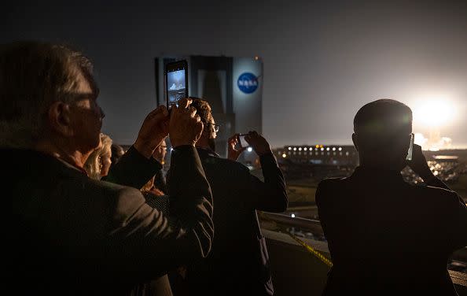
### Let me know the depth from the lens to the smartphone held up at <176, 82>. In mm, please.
about 1109 mm

